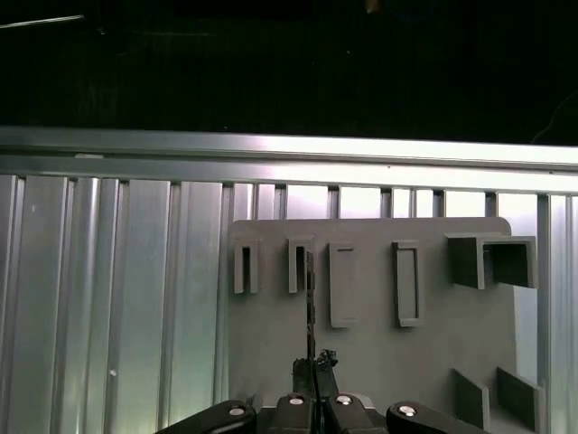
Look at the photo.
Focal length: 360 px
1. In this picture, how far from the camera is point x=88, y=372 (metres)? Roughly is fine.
Approximately 0.26 m.
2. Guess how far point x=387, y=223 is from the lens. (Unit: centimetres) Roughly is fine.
Approximately 26 cm.
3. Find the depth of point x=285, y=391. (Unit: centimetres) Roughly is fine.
Approximately 26 cm.
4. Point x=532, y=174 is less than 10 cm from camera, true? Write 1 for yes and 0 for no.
0
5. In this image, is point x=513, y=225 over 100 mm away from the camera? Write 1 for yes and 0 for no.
1
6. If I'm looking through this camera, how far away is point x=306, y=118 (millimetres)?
Approximately 1078 mm.
